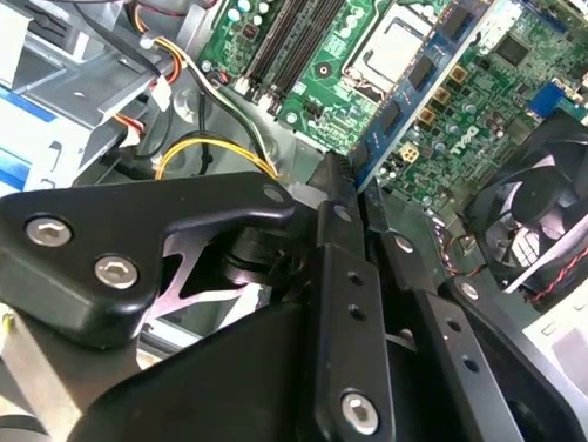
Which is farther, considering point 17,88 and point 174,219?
point 17,88

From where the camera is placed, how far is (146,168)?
0.391 m

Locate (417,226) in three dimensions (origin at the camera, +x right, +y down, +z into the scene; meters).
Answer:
(0.101, 0.004, 0.377)

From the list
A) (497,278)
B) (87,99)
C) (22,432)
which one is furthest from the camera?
(22,432)

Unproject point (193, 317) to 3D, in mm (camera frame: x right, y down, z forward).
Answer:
(-61, 59, 285)

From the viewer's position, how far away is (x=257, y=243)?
0.114m

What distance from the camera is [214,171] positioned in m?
0.395

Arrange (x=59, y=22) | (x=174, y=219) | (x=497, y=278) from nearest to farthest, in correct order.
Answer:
(x=174, y=219) < (x=497, y=278) < (x=59, y=22)

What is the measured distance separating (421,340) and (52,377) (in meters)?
0.065

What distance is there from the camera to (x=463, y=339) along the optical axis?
0.297ft

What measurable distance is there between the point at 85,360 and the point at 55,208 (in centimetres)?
2.7

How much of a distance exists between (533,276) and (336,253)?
191 mm

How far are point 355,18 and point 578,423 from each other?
288mm

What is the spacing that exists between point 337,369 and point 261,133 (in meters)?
0.318

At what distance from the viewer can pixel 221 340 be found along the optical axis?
7.7 centimetres

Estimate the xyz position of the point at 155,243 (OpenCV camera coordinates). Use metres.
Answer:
(-0.025, 0.004, 0.085)

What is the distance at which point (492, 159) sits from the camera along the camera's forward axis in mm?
362

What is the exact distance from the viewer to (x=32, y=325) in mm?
74

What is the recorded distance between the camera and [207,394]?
0.218ft

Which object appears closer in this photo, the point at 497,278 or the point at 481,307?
the point at 481,307

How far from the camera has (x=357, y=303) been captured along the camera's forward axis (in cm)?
8.8

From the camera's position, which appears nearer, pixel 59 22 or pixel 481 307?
pixel 481 307

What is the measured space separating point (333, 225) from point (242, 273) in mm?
26
